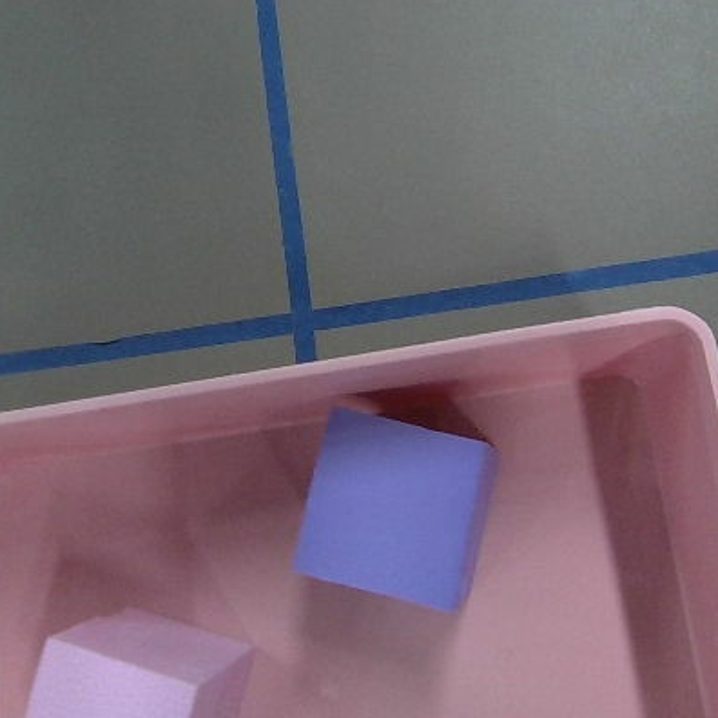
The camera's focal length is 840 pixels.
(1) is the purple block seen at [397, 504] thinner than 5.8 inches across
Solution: yes
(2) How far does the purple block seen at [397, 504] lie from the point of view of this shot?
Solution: about 12.0 inches
